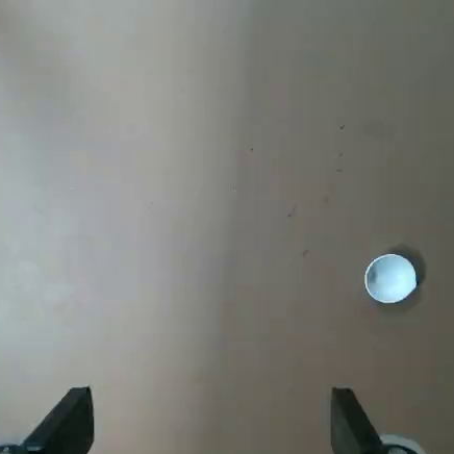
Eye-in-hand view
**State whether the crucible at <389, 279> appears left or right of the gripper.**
right

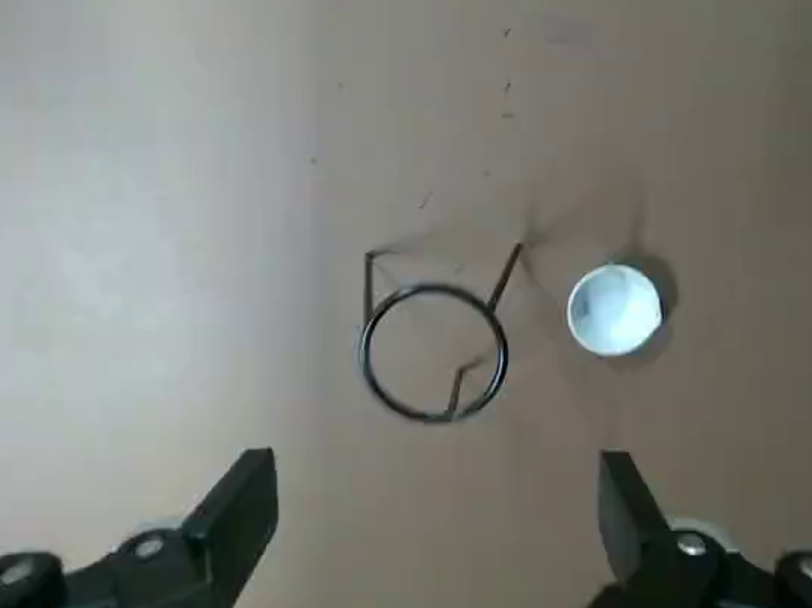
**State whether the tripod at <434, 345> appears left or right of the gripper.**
left

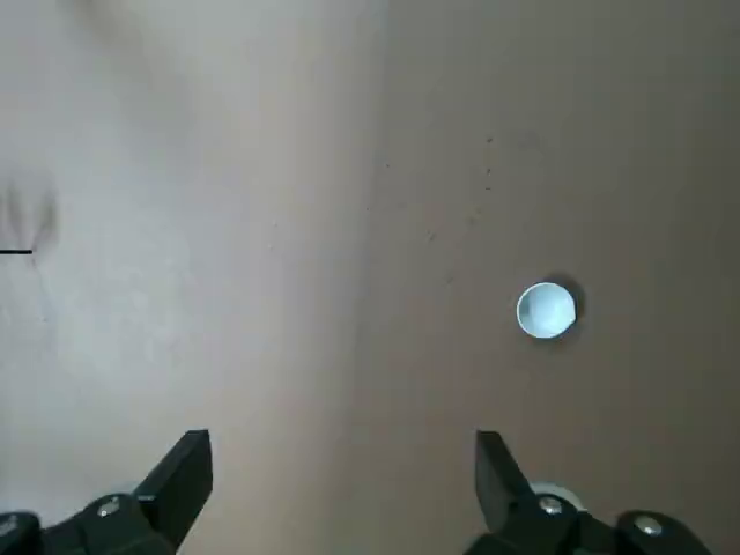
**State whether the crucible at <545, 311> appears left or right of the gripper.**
right

